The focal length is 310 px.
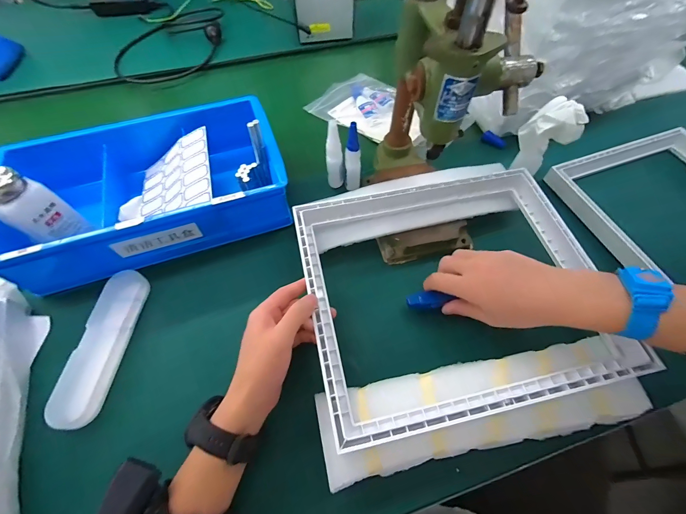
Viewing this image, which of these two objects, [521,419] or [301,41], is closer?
[521,419]

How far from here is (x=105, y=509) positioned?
228 millimetres

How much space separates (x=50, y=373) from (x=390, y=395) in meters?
0.392

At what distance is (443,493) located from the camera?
1.030 feet

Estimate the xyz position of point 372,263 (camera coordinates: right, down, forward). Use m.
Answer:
(0.041, 0.010, 0.429)

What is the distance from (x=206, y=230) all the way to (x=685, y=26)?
73.4 centimetres

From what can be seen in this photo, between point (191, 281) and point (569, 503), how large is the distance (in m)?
0.650

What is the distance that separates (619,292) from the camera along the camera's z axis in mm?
273

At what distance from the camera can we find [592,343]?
0.338 meters

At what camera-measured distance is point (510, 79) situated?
1.004 feet

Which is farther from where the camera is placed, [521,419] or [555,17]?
[555,17]

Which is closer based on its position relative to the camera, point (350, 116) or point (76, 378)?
point (76, 378)

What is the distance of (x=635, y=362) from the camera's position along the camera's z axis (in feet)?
1.028

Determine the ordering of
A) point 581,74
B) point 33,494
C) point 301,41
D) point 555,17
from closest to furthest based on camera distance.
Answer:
point 33,494 → point 555,17 → point 581,74 → point 301,41

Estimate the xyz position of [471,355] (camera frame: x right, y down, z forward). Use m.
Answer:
(0.149, 0.115, 0.362)

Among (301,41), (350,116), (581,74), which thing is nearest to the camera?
(581,74)

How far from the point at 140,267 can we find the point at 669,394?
592 millimetres

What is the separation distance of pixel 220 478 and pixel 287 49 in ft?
2.534

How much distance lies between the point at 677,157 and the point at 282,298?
69.7 cm

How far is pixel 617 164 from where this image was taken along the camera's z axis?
2.058 ft

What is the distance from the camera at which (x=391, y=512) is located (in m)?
0.313

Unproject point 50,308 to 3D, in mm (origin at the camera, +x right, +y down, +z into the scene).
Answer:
(-370, 66, 395)

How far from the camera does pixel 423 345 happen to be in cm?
37.7
